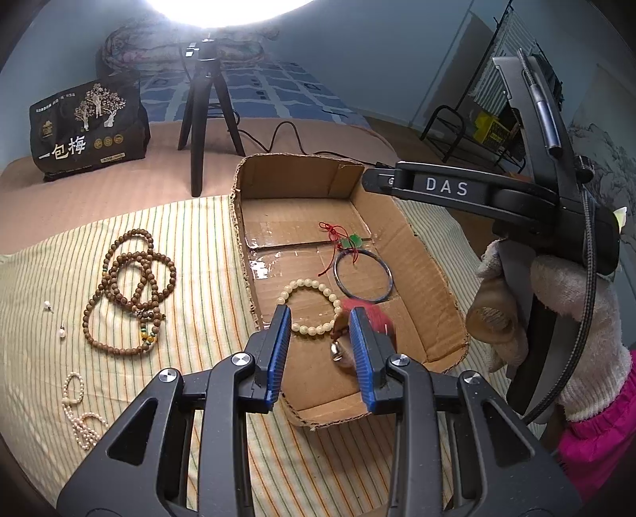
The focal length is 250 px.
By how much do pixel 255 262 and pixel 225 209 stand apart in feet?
0.28

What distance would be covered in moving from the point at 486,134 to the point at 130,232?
7.365ft

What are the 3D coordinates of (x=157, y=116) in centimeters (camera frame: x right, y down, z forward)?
(-36.9, -30.8, 40.8)

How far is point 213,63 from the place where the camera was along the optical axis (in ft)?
0.69

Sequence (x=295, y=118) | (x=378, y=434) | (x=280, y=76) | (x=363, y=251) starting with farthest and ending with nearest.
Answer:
(x=280, y=76), (x=295, y=118), (x=363, y=251), (x=378, y=434)

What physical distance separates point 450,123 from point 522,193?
2172mm

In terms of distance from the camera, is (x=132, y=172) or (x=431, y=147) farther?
(x=431, y=147)

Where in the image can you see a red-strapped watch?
[379, 319]

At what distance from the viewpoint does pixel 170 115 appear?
1.387 ft

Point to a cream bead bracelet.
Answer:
[312,304]

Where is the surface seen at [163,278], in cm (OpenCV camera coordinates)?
(-15.0, 2.7, 20.2)

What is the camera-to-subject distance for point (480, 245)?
1.04 metres

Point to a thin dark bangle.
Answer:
(363,275)

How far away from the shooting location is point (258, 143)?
0.38 metres

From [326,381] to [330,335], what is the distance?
42mm

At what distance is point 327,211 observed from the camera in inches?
12.28

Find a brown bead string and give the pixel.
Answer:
[127,294]

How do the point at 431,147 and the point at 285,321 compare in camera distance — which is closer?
the point at 285,321

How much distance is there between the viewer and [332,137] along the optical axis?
479mm

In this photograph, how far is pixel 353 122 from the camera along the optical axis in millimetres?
611

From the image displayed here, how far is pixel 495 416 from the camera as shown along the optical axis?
0.148ft

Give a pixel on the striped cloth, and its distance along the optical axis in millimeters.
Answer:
(191, 278), 211 millimeters
